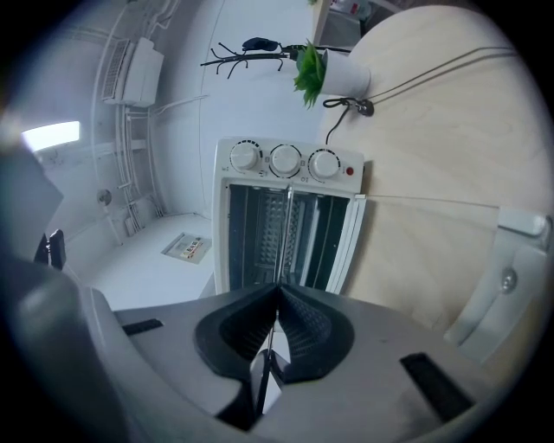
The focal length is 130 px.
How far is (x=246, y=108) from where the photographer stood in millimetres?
1301

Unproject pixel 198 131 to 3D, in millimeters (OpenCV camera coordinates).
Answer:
(-1072, -1153, 1442)

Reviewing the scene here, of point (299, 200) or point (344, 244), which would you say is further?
point (299, 200)

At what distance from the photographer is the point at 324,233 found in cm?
27.8

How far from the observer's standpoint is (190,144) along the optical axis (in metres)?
1.519

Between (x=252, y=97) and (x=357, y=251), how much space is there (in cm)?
186.6

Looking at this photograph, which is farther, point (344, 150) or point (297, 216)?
point (297, 216)

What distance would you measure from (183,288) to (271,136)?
184.7 centimetres

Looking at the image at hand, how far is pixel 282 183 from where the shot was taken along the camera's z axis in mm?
206

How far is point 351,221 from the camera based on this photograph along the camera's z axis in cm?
20.2

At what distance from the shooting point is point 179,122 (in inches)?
53.71

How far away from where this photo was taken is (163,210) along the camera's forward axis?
1952 mm

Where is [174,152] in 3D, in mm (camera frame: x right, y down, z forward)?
(-1553, -961, 1556)

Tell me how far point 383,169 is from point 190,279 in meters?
1.442

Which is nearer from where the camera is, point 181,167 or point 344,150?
point 344,150

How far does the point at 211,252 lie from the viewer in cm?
135.9

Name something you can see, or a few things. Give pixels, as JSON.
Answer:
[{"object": "rack", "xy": [285, 230]}]

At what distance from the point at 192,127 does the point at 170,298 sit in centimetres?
202.5
